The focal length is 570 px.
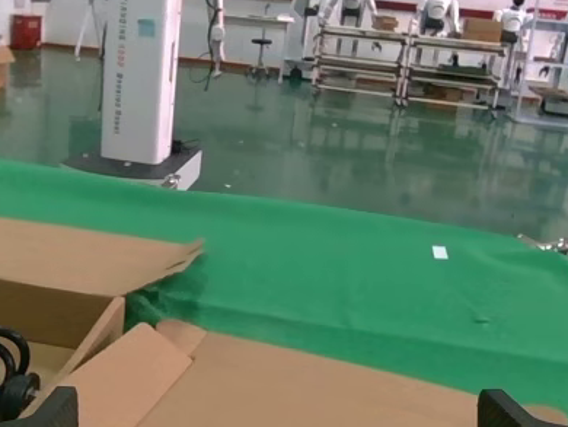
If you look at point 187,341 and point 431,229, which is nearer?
point 187,341

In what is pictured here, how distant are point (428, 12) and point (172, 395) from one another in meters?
6.03

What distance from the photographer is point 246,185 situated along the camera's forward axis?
3.29 m

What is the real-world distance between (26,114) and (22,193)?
13.122 ft

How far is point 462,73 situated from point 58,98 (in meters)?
3.96

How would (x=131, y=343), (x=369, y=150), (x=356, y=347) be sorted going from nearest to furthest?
(x=131, y=343) < (x=356, y=347) < (x=369, y=150)

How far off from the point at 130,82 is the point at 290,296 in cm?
213.6

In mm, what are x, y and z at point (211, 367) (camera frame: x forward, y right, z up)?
(443, -56, -117)

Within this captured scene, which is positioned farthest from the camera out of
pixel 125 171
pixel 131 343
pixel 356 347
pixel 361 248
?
pixel 125 171

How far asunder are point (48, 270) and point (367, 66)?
19.437 feet

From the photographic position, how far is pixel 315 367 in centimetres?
46.3

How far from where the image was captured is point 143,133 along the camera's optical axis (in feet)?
8.40

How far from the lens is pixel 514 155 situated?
4.54m

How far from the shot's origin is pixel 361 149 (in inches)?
168.80

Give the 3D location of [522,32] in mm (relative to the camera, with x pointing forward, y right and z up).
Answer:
(5702, 2350, 1793)

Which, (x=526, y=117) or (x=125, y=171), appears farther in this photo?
(x=526, y=117)

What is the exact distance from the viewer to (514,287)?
0.65 meters

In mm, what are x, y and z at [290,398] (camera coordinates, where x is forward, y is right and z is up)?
(419, 4, -131)

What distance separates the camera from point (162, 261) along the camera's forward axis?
57.8 cm

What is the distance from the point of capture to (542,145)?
16.188ft

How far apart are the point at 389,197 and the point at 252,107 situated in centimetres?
224.6

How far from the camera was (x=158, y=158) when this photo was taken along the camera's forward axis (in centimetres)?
262.6

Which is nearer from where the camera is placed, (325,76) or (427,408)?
(427,408)
